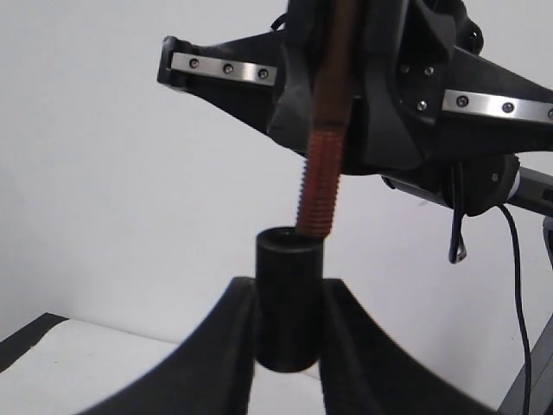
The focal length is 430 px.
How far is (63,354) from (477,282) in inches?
25.29

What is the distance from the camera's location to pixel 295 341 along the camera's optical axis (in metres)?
0.10

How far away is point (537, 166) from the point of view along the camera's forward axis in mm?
554

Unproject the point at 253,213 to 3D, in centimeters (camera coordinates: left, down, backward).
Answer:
(3.5, 3.8, -63.5)

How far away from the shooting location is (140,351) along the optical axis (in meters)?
0.73

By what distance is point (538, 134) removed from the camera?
15.4 cm

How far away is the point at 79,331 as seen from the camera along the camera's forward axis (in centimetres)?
74.8

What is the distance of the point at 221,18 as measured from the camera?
1.859 feet

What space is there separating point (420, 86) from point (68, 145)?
625mm

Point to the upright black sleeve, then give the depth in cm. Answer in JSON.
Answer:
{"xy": [290, 303], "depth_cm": 9.9}

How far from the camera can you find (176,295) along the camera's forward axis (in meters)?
0.69

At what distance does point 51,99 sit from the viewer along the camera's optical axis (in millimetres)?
638

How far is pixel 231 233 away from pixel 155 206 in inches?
4.85

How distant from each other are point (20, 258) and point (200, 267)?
31.3 centimetres

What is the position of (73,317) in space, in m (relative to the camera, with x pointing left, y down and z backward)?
(0.347, 0.220, -0.735)
